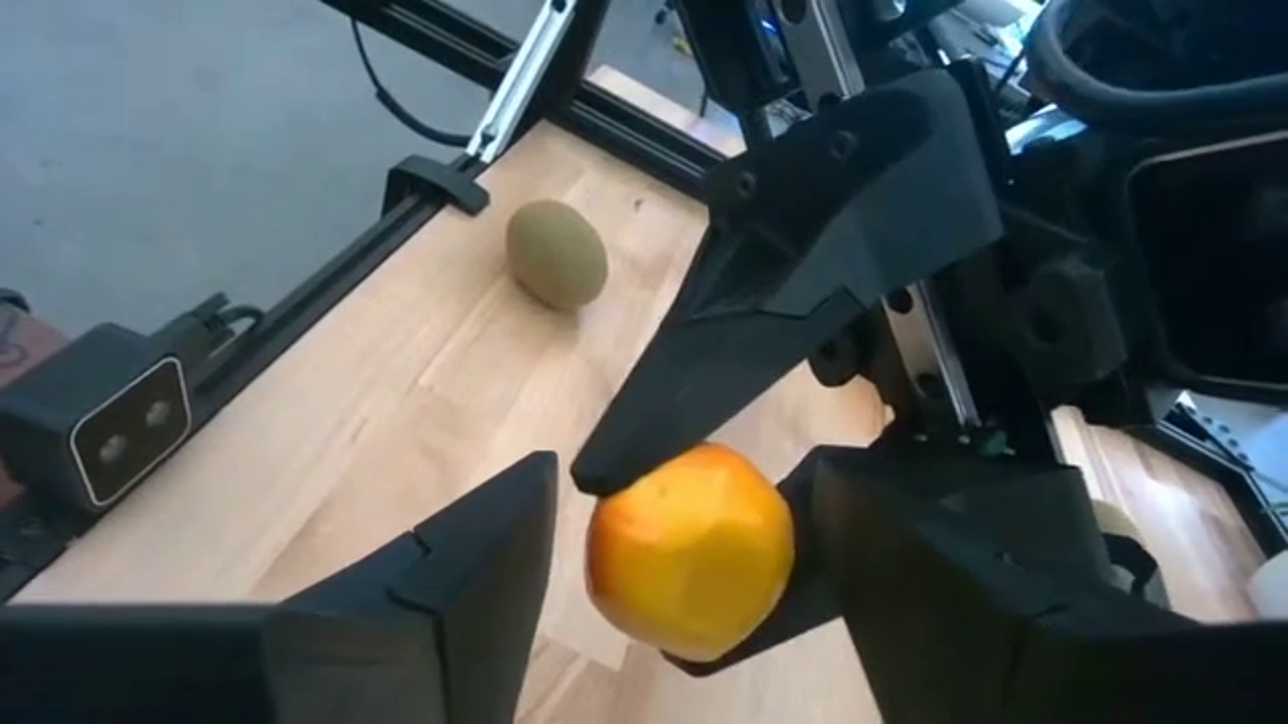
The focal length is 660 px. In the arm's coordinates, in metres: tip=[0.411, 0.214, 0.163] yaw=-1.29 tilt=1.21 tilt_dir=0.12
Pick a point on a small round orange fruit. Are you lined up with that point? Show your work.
Small round orange fruit: at (689, 548)
Spot straight below the gripper: (702, 477)
Offset right in the image ~ -0.009 m
Offset up in the image ~ -0.021 m
Image right, in the arm's axes = (cos(yaw), sin(yaw)) = (cos(-1.29), sin(-1.29)) = (0.277, -0.961)
Image up, in the arm's axes = (-sin(yaw), cos(yaw)) = (0.961, 0.277)
Move = offset right * image right + offset up * image up = -0.009 * (0.277, -0.961) + (-0.021) * (0.961, 0.277) = (-0.023, 0.003) m
Target = tip + move = (0.411, 0.214) + (-0.023, 0.003) = (0.388, 0.217) m
Length of the move = sqrt((-0.023)**2 + 0.003**2) = 0.023 m
Lined up (within 0.02 m)? 0.023 >= 0.02, so no
